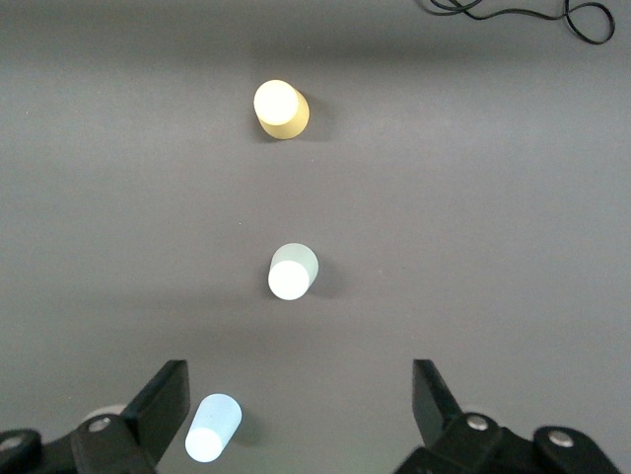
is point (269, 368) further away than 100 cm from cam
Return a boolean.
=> false
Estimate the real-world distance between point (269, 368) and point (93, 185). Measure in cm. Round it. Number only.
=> 41
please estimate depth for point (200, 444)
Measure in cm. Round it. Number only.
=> 57
